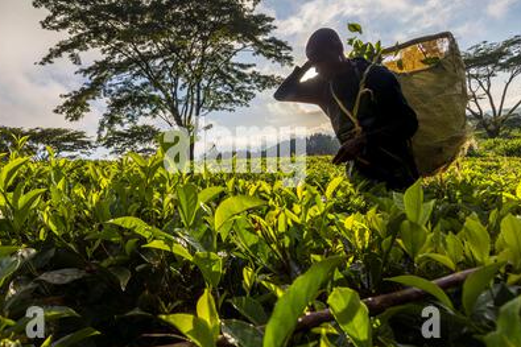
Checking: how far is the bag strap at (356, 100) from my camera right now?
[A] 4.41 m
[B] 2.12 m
B
